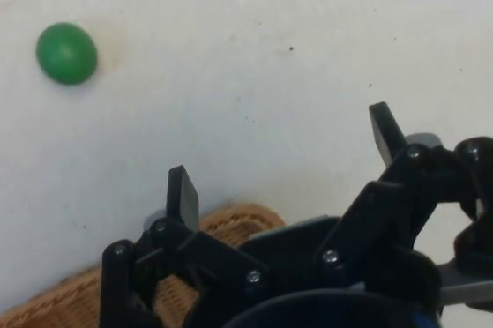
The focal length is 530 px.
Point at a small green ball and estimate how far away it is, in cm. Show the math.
Location: (66, 52)
Endpoints: (46, 73), (87, 33)
Size in pixels = √((87 − 46)² + (73 − 33)²) = 57 px
Actual size ≈ 4.1 cm
Distance = focal length × actual size ÷ size in pixels = 530 × 4.1 ÷ 57 = 38.1 cm
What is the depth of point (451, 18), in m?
0.414
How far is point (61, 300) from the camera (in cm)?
44.3
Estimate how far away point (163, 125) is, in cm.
44.5
